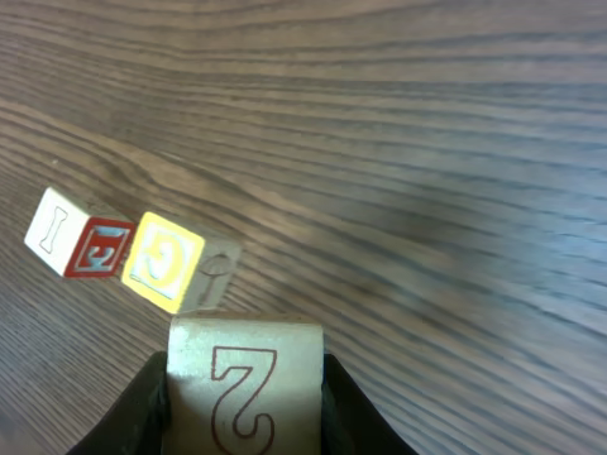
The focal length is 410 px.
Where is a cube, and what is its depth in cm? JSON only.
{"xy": [182, 259], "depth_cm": 14.6}
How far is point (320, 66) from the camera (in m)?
0.16
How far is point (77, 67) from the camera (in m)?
0.23
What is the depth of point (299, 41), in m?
0.17
